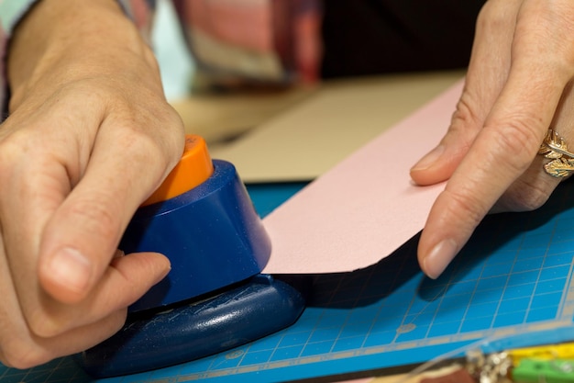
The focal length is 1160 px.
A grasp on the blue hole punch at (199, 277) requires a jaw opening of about seven centimetres.
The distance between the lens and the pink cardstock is forty-five centimetres.
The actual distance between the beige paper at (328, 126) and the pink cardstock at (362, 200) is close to twenty-four centimetres.
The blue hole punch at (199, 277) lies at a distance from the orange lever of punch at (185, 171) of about four centimetres.
